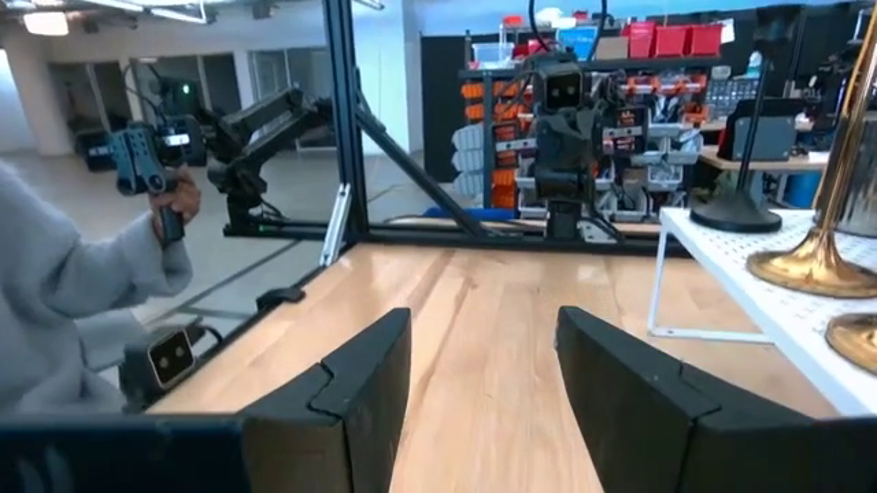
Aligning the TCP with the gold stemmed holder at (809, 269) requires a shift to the right.
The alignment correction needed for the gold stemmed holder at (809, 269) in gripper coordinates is 205 millimeters right and 46 millimeters down.
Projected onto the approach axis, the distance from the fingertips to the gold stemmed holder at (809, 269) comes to 141 millimeters.
